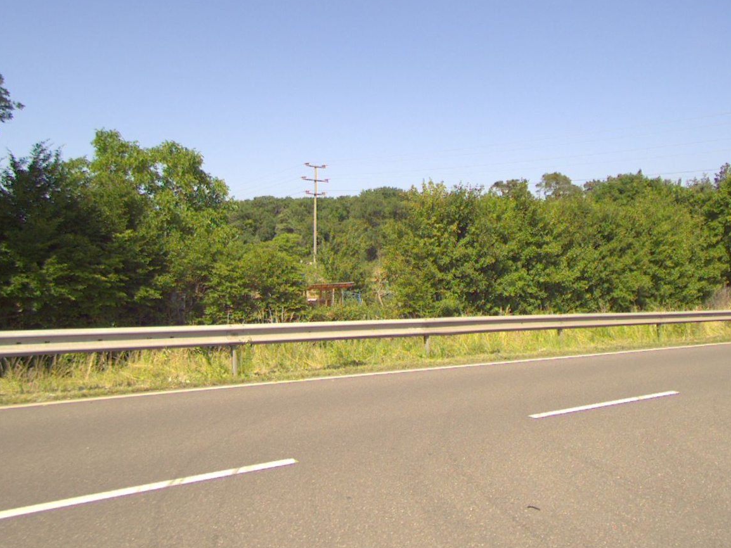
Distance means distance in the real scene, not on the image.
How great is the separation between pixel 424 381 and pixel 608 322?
37.8 feet

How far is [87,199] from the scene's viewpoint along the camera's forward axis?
57.0 feet

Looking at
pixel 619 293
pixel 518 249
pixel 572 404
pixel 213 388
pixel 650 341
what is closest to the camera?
pixel 572 404

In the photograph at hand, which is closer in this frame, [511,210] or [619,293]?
[511,210]

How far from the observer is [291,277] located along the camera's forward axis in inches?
875

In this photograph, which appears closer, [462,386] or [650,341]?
[462,386]

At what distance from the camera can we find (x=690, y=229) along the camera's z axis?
1463 inches

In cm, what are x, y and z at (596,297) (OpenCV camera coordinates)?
(1100, 107, 3039)

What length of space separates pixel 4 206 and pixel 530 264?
2042 cm

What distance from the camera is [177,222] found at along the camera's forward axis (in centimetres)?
2364

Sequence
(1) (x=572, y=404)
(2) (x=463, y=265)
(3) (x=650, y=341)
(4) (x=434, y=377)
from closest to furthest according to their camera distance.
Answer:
(1) (x=572, y=404) → (4) (x=434, y=377) → (3) (x=650, y=341) → (2) (x=463, y=265)

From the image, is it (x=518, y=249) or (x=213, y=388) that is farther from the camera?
(x=518, y=249)

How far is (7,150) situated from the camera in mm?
16597

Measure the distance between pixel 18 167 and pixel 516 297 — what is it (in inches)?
787

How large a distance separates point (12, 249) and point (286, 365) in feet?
30.7

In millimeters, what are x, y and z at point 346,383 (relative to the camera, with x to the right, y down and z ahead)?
(-262, 1429, 8442)

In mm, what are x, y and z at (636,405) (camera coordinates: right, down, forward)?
(3187, 1495, 7518)

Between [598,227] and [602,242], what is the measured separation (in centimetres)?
86

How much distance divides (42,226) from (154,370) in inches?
280

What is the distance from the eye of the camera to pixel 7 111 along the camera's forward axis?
13411 millimetres

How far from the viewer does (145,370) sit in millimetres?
10498

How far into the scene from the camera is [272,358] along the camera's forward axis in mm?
11964

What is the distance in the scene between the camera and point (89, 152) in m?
24.3
